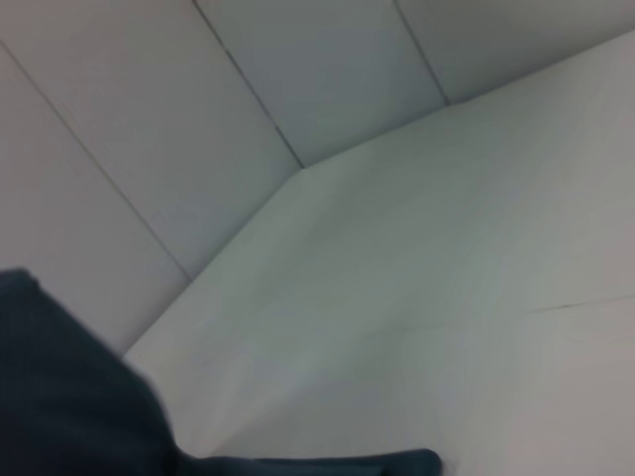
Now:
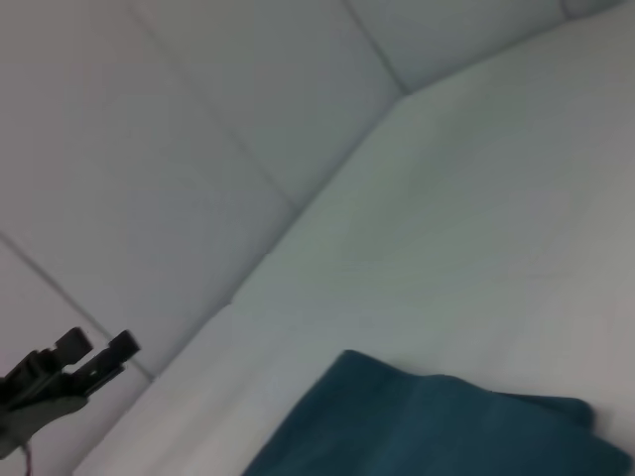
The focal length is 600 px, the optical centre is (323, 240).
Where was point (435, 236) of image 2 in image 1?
[316, 300]
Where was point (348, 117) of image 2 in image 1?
[245, 187]
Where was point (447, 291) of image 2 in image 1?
[324, 352]
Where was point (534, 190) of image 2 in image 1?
[405, 258]
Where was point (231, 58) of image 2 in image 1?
[127, 124]
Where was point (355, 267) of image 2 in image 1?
[240, 331]
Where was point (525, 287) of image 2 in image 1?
[392, 346]
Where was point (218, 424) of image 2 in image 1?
out of view
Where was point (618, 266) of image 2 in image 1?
[471, 325]
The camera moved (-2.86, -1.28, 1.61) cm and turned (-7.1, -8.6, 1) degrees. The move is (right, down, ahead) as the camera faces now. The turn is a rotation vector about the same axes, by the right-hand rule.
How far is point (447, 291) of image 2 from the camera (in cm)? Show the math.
Same point in image 1: (324, 352)
Lens distortion: small
With the camera's turn undone = (324, 352) rotated by (7.1, 8.6, -1) degrees = (415, 276)
Shift in x = 415 - 447 = -32 px
Pixels from centre = 415 - 323 = 92 px
Depth = (focal length * move right - pixels from centre * move ahead) / shift = (600 * (-2.86) - 92 * 1.61) / (-32) = (-1716 - 148.12) / (-32) = -1864.12 / (-32) = 58.3 cm
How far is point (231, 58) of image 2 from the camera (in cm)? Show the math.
Same point in image 1: (127, 124)
Lens distortion: small
With the camera's turn undone = (127, 124) rotated by (7.1, 8.6, -1) degrees = (216, 53)
Shift in x = 216 - 231 = -15 px
Pixels from centre = 216 - 323 = -107 px
Depth = (focal length * move right - pixels from centre * move ahead) / shift = (600 * (-2.86) - (-107) * 1.61) / (-15) = (-1716 - (-172.27)) / (-15) = -1543.73 / (-15) = 102.9 cm
